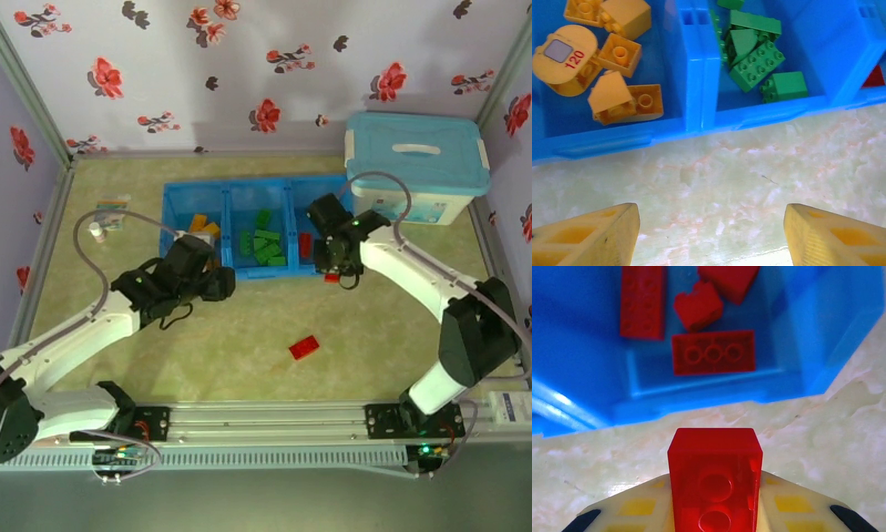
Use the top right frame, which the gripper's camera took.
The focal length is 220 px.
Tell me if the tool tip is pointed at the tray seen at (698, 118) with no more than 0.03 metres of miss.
yes
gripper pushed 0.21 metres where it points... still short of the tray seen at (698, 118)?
no
